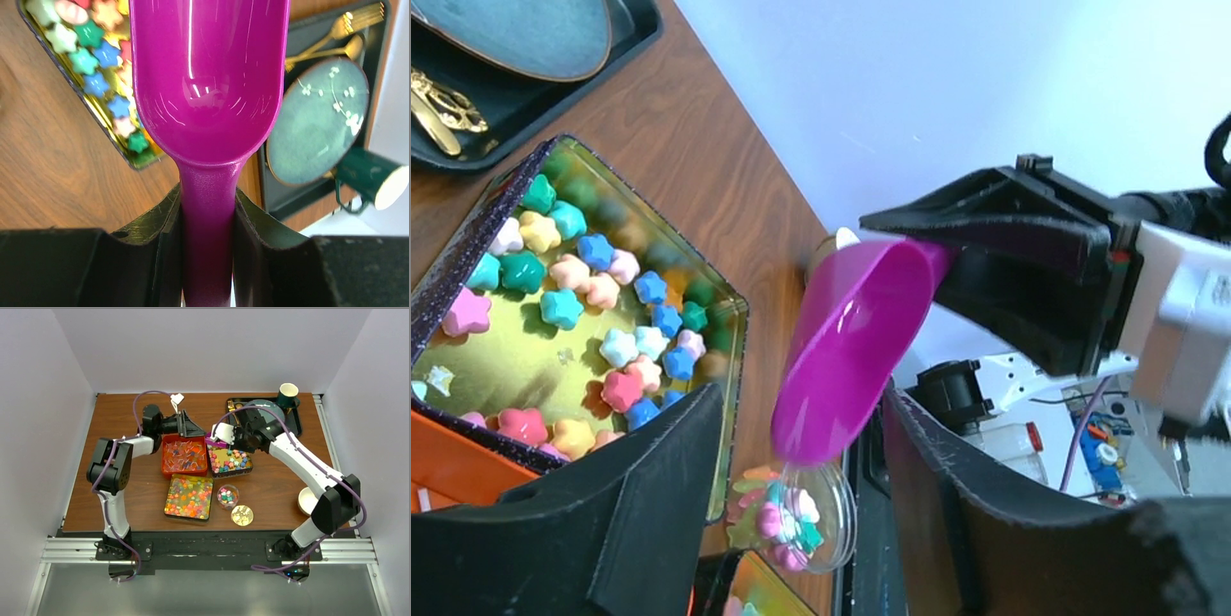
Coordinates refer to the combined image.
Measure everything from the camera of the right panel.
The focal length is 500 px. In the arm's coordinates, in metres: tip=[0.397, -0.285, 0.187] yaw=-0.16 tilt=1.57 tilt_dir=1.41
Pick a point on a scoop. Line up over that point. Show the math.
Scoop: pixel (853, 346)
Where the gripper would land: (481, 510)
Gap right in the image ≈ 0.051 m
Gap up in the image ≈ 0.056 m
Image right, in the arm's axes = (cos(yaw), sin(yaw)) = (cos(-0.16), sin(-0.16)) = (0.987, -0.159)
Image up, in the arm's axes = (-sin(yaw), cos(yaw)) = (0.159, 0.987)
Move = gap right × image right + gap up × image up = 0.051 × (0.987, -0.159) + 0.056 × (0.159, 0.987) = (0.059, 0.047) m
New position = tip + move = (0.397, -0.285) + (0.059, 0.047) = (0.456, -0.238) m
Length of the move = √(0.059² + 0.047²) = 0.075 m
Lined up before the move (within 0.02 m)? 0.075 ≥ 0.02, so no
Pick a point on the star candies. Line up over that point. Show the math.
Star candies: pixel (560, 309)
Where the gripper would land: (481, 510)
Gap right in the image ≈ -0.014 m (measured in the arm's xy plane; from this camera angle, the point appears right of the landing spot)
Gap up in the image ≈ 0.099 m
Image right, in the arm's axes = (cos(yaw), sin(yaw)) = (cos(-0.16), sin(-0.16)) = (0.987, -0.159)
Image up, in the arm's axes = (-sin(yaw), cos(yaw)) = (0.159, 0.987)
Move = gap right × image right + gap up × image up = -0.014 × (0.987, -0.159) + 0.099 × (0.159, 0.987) = (0.002, 0.100) m
New position = tip + move = (0.397, -0.285) + (0.002, 0.100) = (0.399, -0.185) m
Length of the move = √(0.002² + 0.100²) = 0.100 m
Lined up before the move (within 0.02 m)? 0.100 ≥ 0.02, so no
